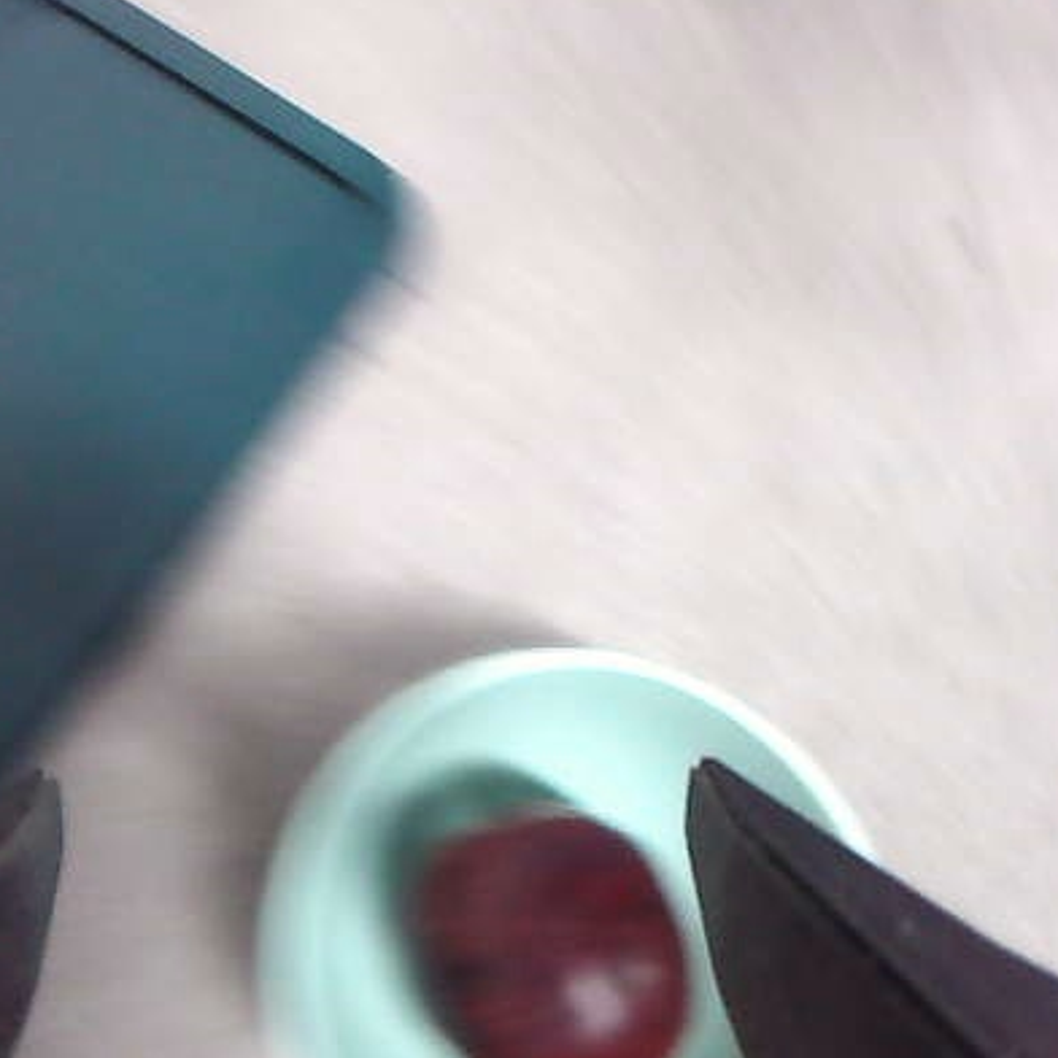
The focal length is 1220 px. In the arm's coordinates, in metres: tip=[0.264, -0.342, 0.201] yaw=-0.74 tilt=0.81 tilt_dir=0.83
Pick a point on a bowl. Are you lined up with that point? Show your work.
Bowl: at (336, 937)
Going straight down, the gripper lands at: (387, 969)
Offset right in the picture ≈ -0.012 m
Offset up in the picture ≈ 0.007 m
Picture right, in the arm's axes = (cos(yaw), sin(yaw)) = (cos(-0.74), sin(-0.74)) = (0.738, -0.674)
Picture up, in the arm's axes = (-sin(yaw), cos(yaw)) = (0.674, 0.738)
Move = offset right * picture right + offset up * picture up = -0.012 * (0.738, -0.674) + 0.007 * (0.674, 0.738) = (-0.004, 0.013) m
New position = tip + move = (0.264, -0.342) + (-0.004, 0.013) = (0.260, -0.329) m
Distance to move = sqrt((-0.004)^2 + 0.013^2) = 0.014 m
Lined up (within 0.02 m)? 0.014 < 0.02, so yes
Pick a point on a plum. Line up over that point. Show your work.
Plum: at (554, 959)
Going straight down, the gripper lands at: (387, 969)
Offset right in the picture ≈ 0.032 m
Offset up in the picture ≈ -0.004 m
Picture right, in the arm's axes = (cos(yaw), sin(yaw)) = (cos(-0.74), sin(-0.74)) = (0.738, -0.674)
Picture up, in the arm's axes = (-sin(yaw), cos(yaw)) = (0.674, 0.738)
Move = offset right * picture right + offset up * picture up = 0.032 * (0.738, -0.674) + (-0.004) * (0.674, 0.738) = (0.021, -0.025) m
New position = tip + move = (0.264, -0.342) + (0.021, -0.025) = (0.285, -0.367) m
Distance to move = sqrt(0.021^2 + (-0.025)^2) = 0.033 m
Already lined up (within 0.02 m)? 0.033 >= 0.02, so no
